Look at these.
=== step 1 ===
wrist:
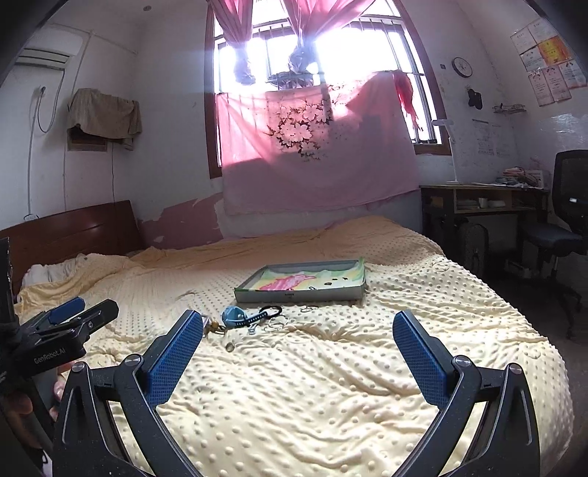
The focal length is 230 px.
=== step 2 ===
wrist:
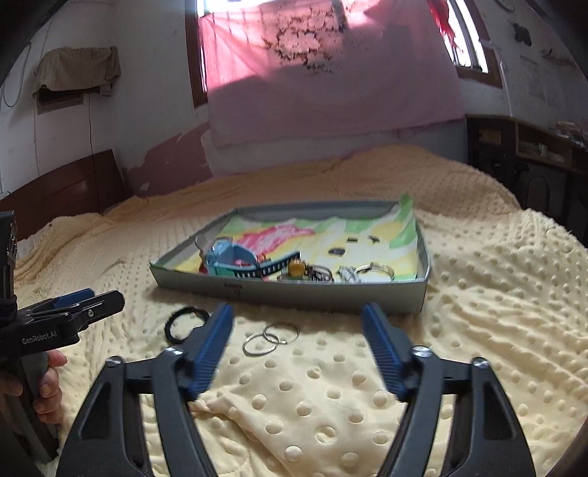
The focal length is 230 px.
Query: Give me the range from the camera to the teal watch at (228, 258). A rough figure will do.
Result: I'd estimate 0.26 m.
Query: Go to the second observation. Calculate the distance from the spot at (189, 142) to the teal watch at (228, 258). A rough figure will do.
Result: Straight line: 1.24 m.
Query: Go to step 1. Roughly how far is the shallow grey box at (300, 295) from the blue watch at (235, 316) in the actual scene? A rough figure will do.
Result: About 0.17 m apart.
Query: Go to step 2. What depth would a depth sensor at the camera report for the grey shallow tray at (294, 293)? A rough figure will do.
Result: The camera is 0.20 m from the grey shallow tray at (294, 293).
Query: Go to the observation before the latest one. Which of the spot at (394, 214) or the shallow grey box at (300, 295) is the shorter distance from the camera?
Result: The shallow grey box at (300, 295) sits closer.
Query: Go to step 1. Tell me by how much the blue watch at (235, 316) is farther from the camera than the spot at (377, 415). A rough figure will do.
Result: By about 0.32 m.
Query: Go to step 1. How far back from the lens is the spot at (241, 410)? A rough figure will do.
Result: Somewhere near 0.23 m.
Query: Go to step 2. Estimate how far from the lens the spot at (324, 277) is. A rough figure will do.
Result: I'd say 0.23 m.
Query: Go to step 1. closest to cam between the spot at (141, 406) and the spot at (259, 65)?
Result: The spot at (141, 406) is nearer the lens.
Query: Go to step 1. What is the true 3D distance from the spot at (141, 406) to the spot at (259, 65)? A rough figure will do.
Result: Roughly 1.94 m.
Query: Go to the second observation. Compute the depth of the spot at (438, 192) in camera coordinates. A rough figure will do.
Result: Around 0.43 m.
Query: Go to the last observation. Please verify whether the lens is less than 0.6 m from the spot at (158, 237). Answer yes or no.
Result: Yes.
